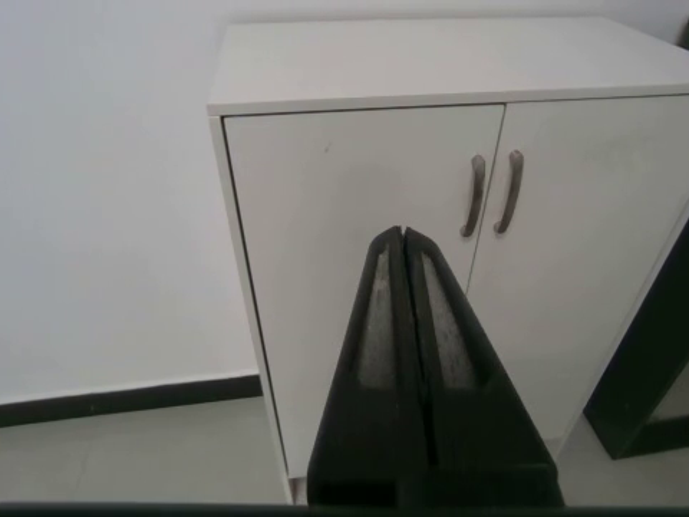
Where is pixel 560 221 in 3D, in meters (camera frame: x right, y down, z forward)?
(0.180, -0.031, 0.388)

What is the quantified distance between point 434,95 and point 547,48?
0.16 meters

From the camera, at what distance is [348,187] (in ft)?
1.09

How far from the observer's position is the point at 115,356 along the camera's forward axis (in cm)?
71.6

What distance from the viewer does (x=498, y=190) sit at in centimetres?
35.8

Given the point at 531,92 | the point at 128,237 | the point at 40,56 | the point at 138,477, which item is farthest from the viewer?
the point at 138,477

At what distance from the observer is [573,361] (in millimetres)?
521

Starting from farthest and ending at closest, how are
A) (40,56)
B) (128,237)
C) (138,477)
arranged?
(138,477), (128,237), (40,56)

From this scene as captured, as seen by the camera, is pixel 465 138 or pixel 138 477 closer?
pixel 465 138

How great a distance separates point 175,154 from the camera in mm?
532

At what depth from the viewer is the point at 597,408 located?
72.7 cm

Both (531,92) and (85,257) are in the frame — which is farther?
(85,257)

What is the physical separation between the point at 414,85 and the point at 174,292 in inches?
18.32

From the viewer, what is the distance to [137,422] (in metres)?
0.77

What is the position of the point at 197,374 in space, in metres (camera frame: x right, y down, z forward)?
(-0.234, 0.184, 0.762)

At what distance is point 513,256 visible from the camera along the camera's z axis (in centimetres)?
40.4

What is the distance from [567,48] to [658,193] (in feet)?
0.47

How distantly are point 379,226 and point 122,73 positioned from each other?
31.3cm

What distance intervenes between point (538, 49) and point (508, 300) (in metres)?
0.22

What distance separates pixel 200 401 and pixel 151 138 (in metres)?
0.46

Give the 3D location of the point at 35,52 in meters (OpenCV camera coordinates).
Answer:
(-0.289, -0.193, 0.457)

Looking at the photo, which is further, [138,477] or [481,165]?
[138,477]

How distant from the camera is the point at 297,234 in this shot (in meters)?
0.35
